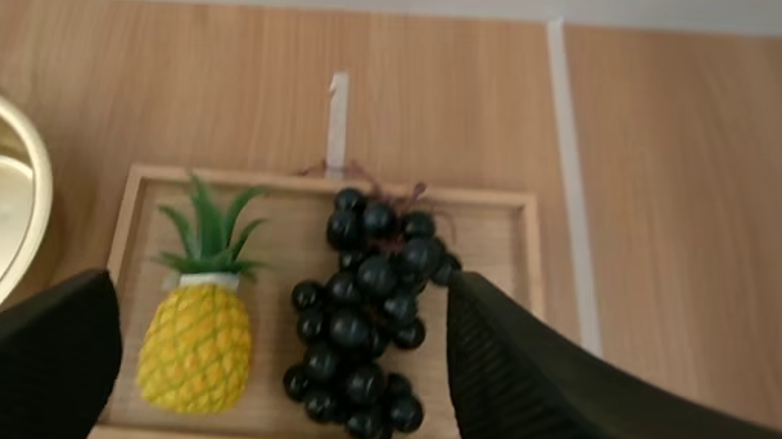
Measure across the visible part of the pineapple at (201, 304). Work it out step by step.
True span ≈ 10.7 cm
Endpoints: (187, 413), (215, 205)
Span in the image = √((215 - 187)² + (413 - 205)²) = 210 px
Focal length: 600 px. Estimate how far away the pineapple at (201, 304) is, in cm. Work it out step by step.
Distance from the camera = focal length × true span / span in the image = 600 × 10.7 / 210 = 30.6 cm
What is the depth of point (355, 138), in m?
0.422
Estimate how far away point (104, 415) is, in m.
0.337
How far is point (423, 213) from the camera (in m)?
0.343
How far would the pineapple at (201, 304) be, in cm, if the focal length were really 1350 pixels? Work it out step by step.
Distance from the camera = focal length × true span / span in the image = 1350 × 10.7 / 210 = 68.8 cm
